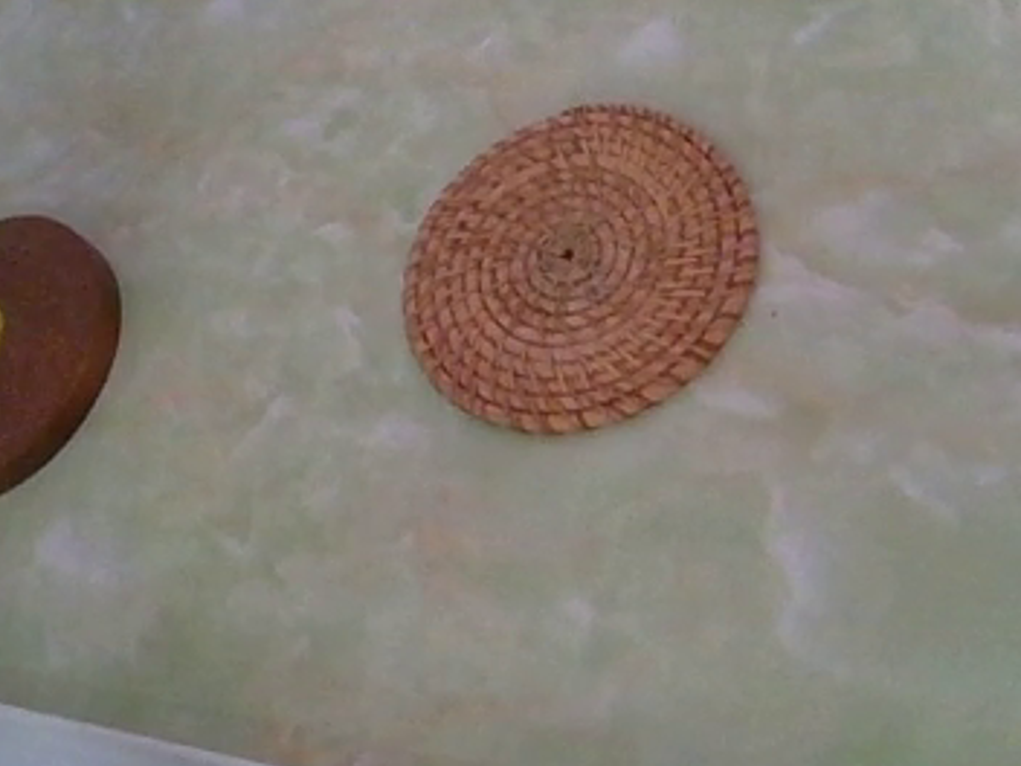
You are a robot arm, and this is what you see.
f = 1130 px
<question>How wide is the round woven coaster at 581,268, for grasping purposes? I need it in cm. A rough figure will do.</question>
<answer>Around 11 cm.</answer>
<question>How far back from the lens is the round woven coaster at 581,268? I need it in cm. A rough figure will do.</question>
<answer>Around 33 cm.</answer>
